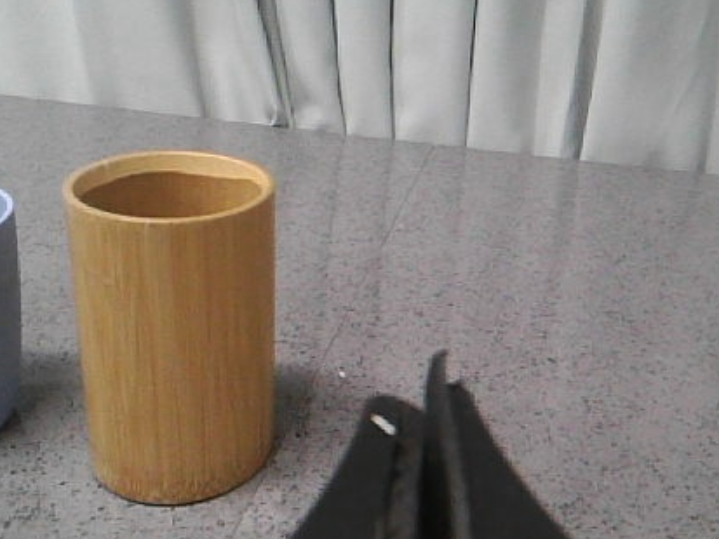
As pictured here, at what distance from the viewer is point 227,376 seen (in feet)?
1.155

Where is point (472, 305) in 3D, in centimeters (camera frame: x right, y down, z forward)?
(7.1, 2.2, 53.3)

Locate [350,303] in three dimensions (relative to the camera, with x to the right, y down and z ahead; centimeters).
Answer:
(-0.5, 2.1, 53.1)

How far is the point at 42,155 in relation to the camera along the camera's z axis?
2.442 feet

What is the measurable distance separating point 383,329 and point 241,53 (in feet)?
1.388

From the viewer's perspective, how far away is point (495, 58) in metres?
0.765

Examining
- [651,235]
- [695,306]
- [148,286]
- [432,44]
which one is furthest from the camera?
[432,44]

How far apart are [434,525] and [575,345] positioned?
416 mm

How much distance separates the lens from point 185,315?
0.333 m

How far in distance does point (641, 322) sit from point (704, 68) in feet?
1.091

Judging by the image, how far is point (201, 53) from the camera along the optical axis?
848mm

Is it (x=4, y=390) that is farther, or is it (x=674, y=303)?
(x=674, y=303)

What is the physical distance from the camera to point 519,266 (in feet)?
1.920

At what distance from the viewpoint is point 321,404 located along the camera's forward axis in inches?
17.23

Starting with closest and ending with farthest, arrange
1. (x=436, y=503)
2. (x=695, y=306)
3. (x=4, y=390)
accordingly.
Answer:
(x=436, y=503) → (x=4, y=390) → (x=695, y=306)

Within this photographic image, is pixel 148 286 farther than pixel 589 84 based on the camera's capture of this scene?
No

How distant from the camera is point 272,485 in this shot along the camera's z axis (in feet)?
1.256

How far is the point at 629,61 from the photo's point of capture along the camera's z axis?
74.4cm

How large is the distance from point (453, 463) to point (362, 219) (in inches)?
21.94

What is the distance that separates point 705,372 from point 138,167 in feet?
1.051

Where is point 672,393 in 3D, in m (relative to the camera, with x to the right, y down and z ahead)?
(0.166, 0.066, 0.453)
